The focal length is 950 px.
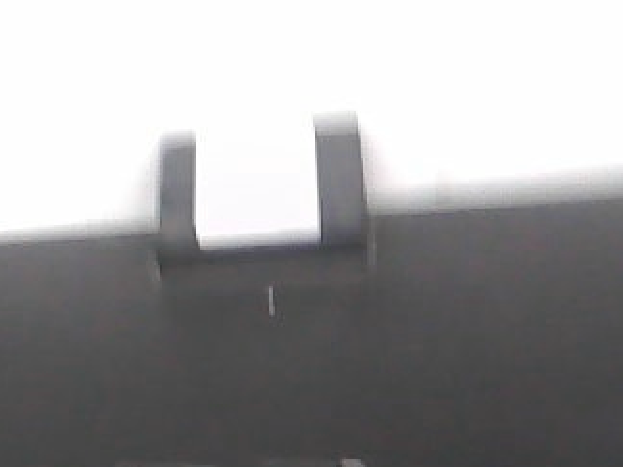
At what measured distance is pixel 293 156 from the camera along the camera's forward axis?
675mm

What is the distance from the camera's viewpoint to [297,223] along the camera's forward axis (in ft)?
2.12

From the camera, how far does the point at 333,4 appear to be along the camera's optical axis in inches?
25.66

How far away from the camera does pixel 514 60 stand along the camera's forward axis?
66.7cm

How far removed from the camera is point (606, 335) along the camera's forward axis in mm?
547

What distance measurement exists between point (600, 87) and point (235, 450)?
37.0cm

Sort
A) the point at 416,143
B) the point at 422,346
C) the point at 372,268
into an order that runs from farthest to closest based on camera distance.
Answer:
the point at 416,143 → the point at 372,268 → the point at 422,346

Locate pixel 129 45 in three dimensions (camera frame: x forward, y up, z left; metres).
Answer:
(0.668, 0.133, 0.128)

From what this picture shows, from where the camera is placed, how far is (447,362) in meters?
0.54

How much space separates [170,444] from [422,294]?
195 millimetres

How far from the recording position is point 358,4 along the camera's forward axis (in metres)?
0.65

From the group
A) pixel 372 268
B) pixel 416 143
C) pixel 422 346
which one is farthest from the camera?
pixel 416 143

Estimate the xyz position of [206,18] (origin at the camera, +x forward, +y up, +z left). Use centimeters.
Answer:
(65.8, 14.8, 7.2)

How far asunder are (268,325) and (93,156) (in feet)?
0.71

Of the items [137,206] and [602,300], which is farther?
[137,206]

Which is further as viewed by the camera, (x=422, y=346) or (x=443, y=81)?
(x=443, y=81)

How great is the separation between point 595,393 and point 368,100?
27.5cm

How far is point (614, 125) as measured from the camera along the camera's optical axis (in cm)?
68.8

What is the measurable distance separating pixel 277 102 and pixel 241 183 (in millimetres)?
66

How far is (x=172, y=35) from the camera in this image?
0.66 metres

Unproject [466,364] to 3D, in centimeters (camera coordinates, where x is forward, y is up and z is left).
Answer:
(53.3, -7.3, -8.6)

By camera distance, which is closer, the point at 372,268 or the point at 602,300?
the point at 602,300

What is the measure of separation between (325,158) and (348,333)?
6.03 inches
